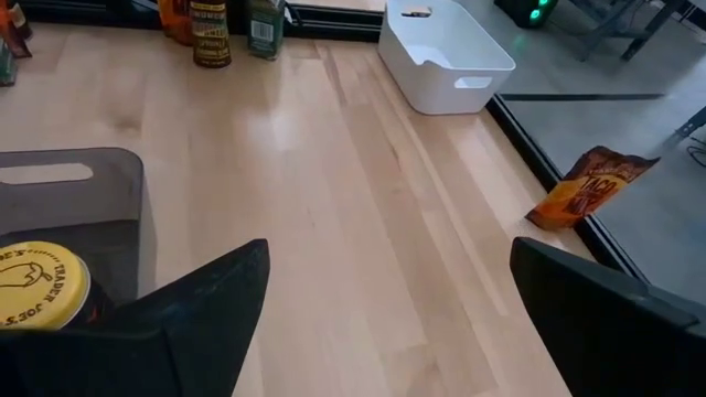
estimated depth of the taco seasoning packet near (x=607, y=170): 35.4 cm.
the yellow lid depth from viewpoint: 16.9 cm.
longest extent of the taco seasoning packet near (x=607, y=170): 11.5 cm.
